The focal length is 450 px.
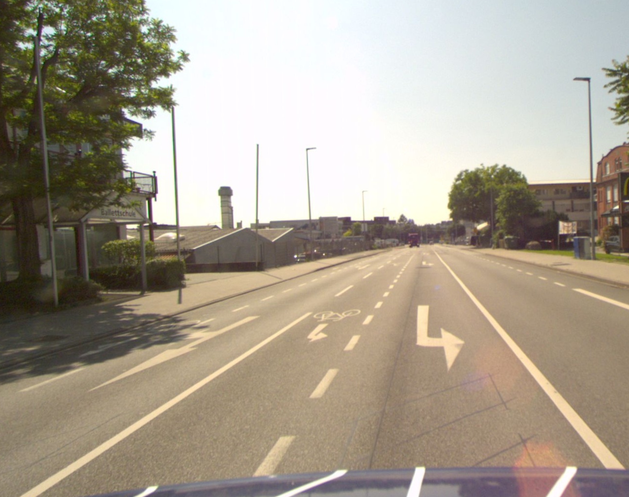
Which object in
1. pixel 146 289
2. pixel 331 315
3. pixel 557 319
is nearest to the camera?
pixel 557 319

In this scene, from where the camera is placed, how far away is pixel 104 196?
16.0m

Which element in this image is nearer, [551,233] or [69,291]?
[69,291]

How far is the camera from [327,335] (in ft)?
27.0

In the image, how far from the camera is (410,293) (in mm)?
13037

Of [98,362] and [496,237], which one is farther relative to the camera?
[496,237]

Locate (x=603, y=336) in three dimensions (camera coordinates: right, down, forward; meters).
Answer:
(4.63, 1.42, 6.30)

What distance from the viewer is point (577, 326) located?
7103 millimetres

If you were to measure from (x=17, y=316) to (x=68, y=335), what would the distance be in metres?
3.86

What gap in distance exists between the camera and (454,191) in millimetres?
58404

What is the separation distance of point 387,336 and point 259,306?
6.55 metres

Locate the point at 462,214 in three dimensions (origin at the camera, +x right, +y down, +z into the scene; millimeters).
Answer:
(22813, -5125, 64759)

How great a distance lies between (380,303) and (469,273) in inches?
347

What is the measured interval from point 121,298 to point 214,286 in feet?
13.3

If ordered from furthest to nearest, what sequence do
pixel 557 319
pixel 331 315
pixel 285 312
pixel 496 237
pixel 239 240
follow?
pixel 496 237, pixel 239 240, pixel 285 312, pixel 331 315, pixel 557 319

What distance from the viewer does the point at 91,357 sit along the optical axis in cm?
877

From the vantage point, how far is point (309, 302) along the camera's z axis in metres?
13.3

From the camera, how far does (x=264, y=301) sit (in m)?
14.6

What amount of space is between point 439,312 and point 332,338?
9.38 ft

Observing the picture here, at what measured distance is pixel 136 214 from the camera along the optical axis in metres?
17.4

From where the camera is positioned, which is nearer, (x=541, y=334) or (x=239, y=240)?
(x=541, y=334)

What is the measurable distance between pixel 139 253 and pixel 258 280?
5372 mm

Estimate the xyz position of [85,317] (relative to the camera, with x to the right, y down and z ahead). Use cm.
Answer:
(-550, 173, 1305)
